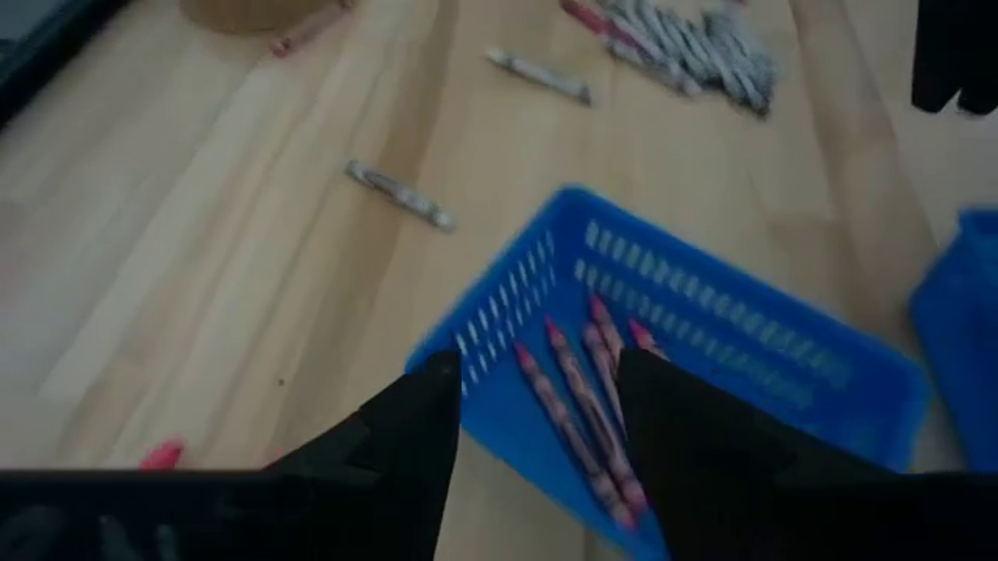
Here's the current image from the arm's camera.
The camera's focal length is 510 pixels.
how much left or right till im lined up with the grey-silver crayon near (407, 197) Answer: 0.066 metres left.
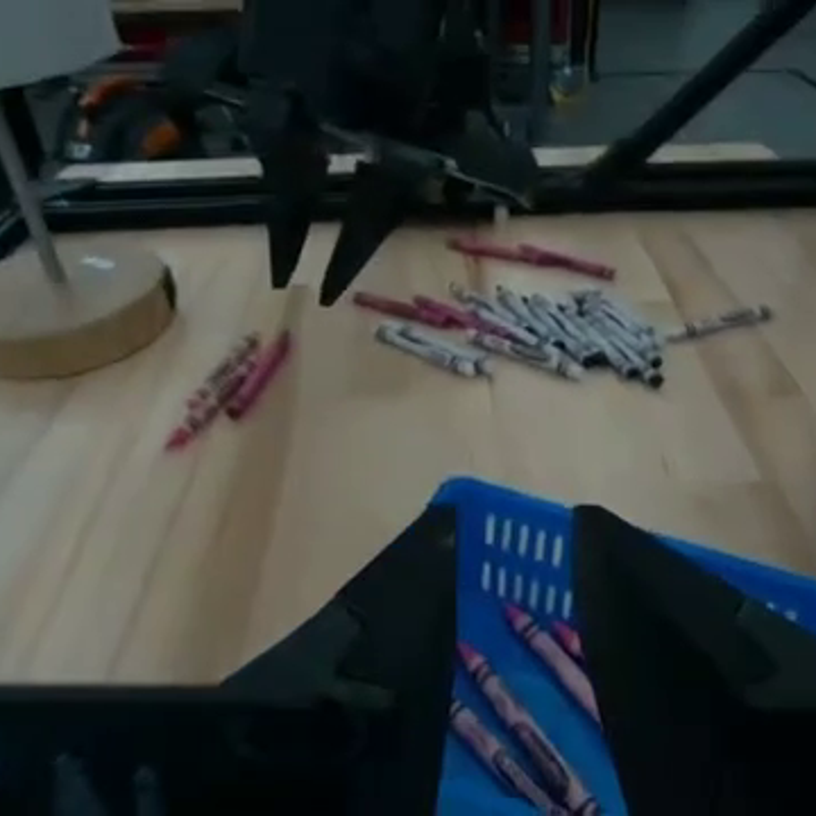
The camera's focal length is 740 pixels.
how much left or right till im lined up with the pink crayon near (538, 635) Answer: 0.020 metres right.
